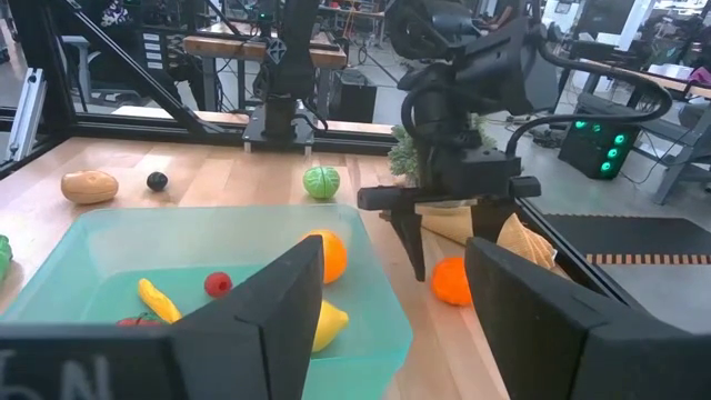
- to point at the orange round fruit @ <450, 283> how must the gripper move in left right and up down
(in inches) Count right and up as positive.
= [3.3, -5.9]
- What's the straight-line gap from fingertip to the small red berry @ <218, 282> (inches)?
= 10.6
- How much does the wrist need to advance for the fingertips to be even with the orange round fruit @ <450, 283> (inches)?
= 8.2
